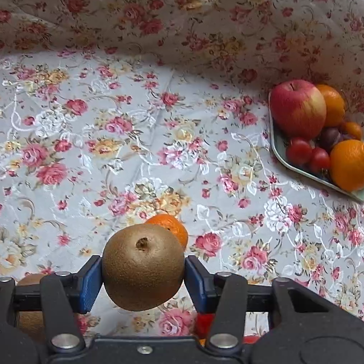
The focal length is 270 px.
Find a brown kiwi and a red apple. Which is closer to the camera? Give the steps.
Brown kiwi: pixel (143, 268), depth ≈ 12.5 cm
Red apple: pixel (299, 108), depth ≈ 26.6 cm
Comparison: 12.5 < 26.6
Closer: brown kiwi
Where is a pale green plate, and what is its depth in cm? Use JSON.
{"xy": [287, 161], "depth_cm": 30.3}
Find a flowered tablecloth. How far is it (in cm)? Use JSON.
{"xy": [107, 126], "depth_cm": 28.1}
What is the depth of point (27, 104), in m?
0.279
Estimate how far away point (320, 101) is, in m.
0.260
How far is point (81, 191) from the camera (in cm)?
24.6
